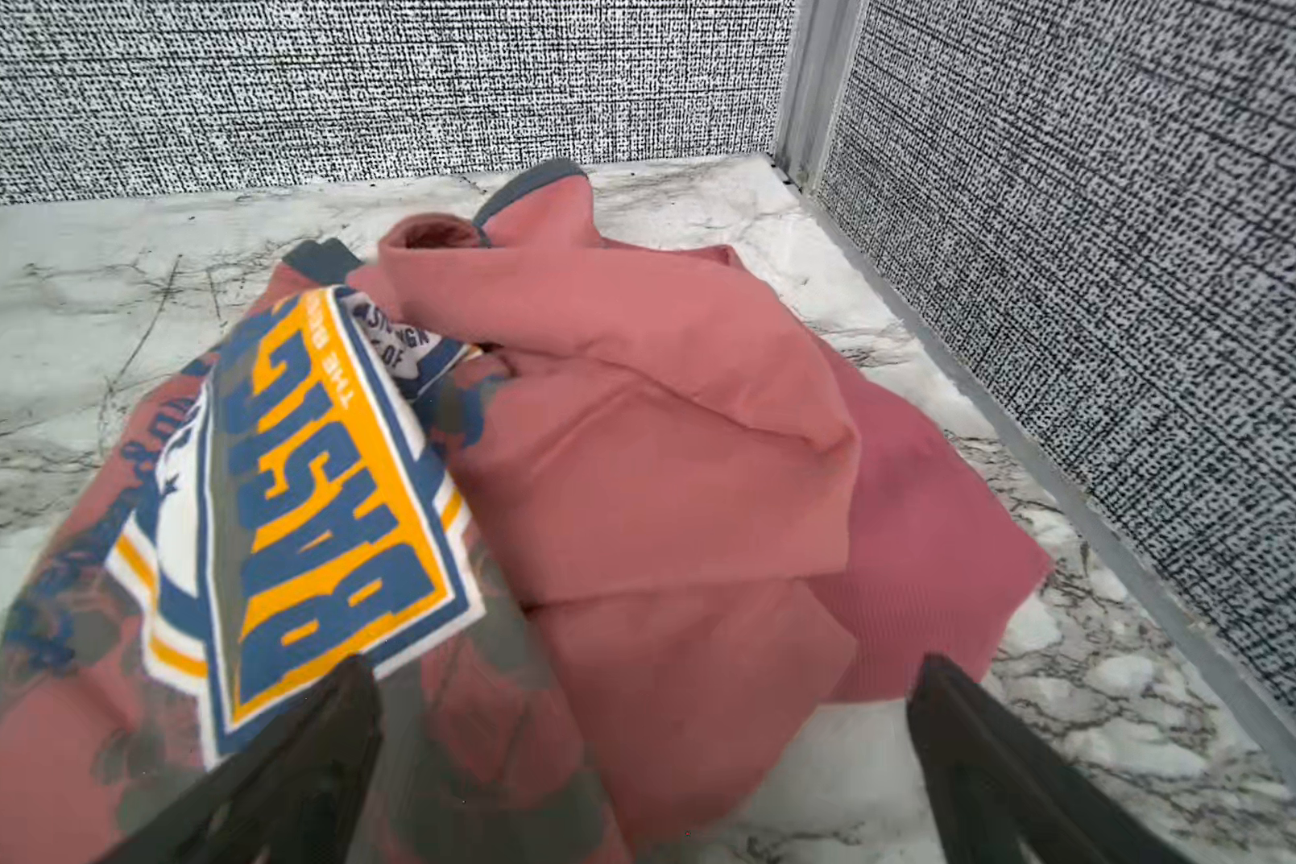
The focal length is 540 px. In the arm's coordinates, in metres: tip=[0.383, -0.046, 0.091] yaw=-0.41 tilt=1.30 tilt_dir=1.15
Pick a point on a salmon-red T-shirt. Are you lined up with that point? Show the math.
Salmon-red T-shirt: at (633, 416)
Spot straight below the gripper: (640, 748)
Gap right in the image ≈ -0.003 m
Gap up in the image ≈ 0.074 m
Image right, in the arm's axes = (cos(yaw), sin(yaw)) = (cos(-0.41), sin(-0.41)) = (0.917, -0.399)
Image up, in the arm's axes = (-sin(yaw), cos(yaw)) = (0.399, 0.917)
Move = gap right * image right + gap up * image up = -0.003 * (0.917, -0.399) + 0.074 * (0.399, 0.917) = (0.027, 0.069) m
New position = tip + move = (0.383, -0.046) + (0.027, 0.069) = (0.410, 0.023) m
Length of the move = sqrt(0.027^2 + 0.069^2) = 0.074 m
Lined up (within 0.02 m)? 0.074 >= 0.02, so no
